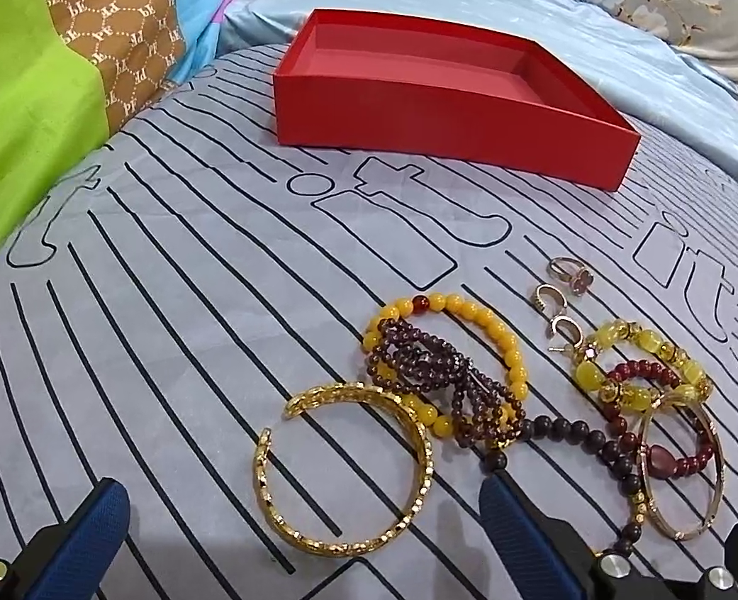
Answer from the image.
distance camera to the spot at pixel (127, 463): 12 cm.
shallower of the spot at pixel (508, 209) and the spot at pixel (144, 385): The spot at pixel (144, 385).
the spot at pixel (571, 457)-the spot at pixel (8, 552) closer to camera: The spot at pixel (8, 552).
